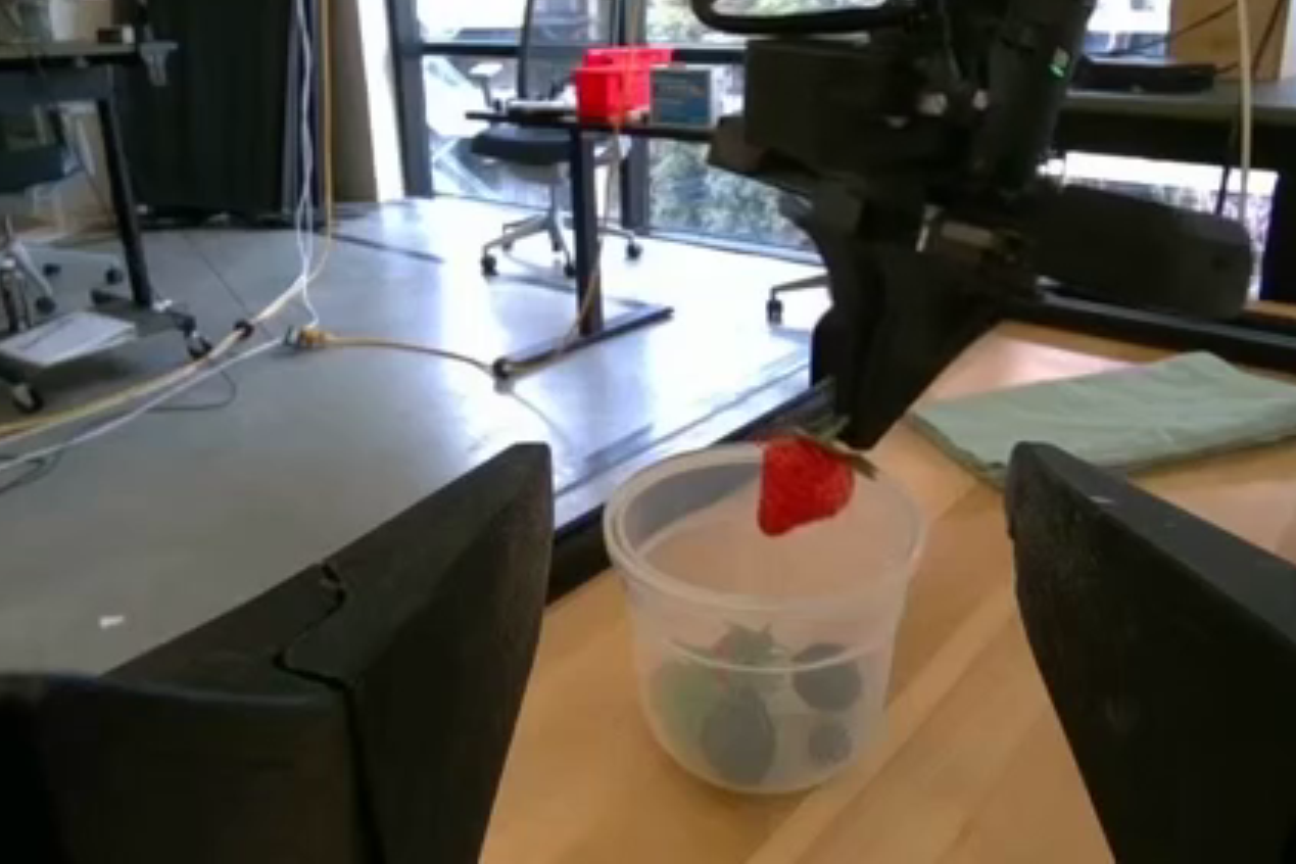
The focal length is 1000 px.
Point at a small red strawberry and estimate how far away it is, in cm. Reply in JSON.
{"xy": [804, 470], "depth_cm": 34.0}
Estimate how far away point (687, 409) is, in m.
2.697
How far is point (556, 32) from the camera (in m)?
3.616
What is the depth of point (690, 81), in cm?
236.3
